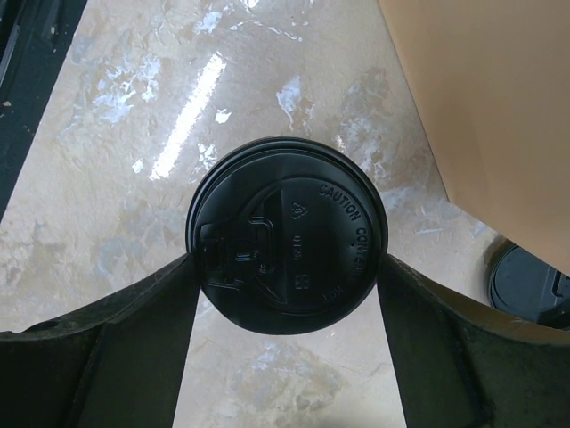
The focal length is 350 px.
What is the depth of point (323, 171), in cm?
14.0
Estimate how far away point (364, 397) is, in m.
0.297
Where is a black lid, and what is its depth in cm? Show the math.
Location: (288, 227)
Opposite edges: (254, 142), (321, 328)
Apparent size = √((321 − 254)² + (328 − 142)²) = 198 px
Physical size ≈ 8.3 cm
Distance = focal length × physical size ÷ apparent size = 350 × 8.3 ÷ 198 = 14.7 cm
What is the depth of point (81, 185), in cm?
25.1
